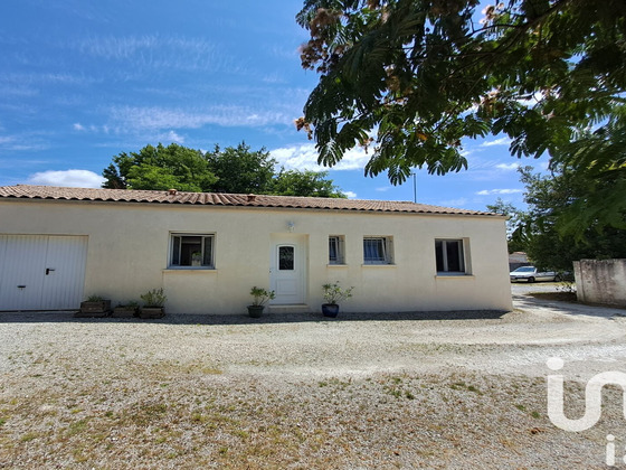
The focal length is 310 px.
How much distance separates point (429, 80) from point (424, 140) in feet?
2.49

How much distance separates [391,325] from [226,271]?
4.71m

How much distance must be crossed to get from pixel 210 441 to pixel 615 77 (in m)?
4.26

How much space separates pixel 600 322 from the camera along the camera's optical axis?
31.9 feet

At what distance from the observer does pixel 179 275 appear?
8.38 m

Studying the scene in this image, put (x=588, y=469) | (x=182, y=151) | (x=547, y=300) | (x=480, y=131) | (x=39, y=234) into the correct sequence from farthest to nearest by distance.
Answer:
(x=182, y=151) → (x=547, y=300) → (x=39, y=234) → (x=480, y=131) → (x=588, y=469)

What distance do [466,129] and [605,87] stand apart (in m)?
1.38

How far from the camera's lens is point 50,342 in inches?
193

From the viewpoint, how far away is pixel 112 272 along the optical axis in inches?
310

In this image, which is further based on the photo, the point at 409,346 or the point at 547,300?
the point at 547,300

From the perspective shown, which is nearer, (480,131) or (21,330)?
(480,131)

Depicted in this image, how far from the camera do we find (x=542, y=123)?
133 inches

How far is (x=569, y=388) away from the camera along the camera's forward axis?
4.28 meters

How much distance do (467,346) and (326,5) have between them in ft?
20.0

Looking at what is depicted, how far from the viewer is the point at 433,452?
266 cm

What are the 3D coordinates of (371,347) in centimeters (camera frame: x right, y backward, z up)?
(103, -598, -209)

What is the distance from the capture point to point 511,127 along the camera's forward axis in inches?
146

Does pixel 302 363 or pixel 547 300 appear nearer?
pixel 302 363

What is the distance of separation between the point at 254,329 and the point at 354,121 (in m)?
5.46

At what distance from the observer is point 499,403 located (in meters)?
3.68

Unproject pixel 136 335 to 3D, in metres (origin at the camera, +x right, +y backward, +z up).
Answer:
(-3.57, -5.87, -2.02)

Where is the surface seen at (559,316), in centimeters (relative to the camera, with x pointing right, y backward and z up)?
(741, -1061, -249)

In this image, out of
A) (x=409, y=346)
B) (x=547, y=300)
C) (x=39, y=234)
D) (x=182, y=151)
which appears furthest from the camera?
(x=182, y=151)
